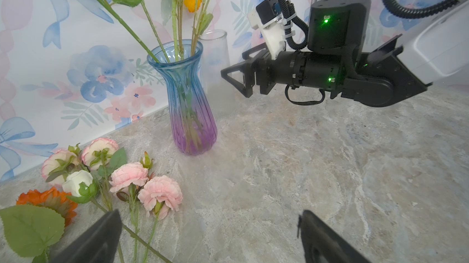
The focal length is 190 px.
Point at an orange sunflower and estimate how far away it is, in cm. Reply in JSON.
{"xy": [52, 198], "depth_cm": 33.5}
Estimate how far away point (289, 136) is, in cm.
43.4
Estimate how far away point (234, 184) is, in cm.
36.8
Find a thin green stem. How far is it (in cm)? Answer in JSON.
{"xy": [145, 255], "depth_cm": 28.7}
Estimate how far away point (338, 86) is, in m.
0.291
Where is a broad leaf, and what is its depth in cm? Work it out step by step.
Position in the image: (33, 225)
Endpoints: (26, 204), (43, 251)
Apparent span = √((43 - 26)² + (251 - 204)²) = 50 px
Physical span ≈ 7.7 cm
Distance = focal length × physical span / apparent span = 190 × 7.7 / 50 = 29.3 cm
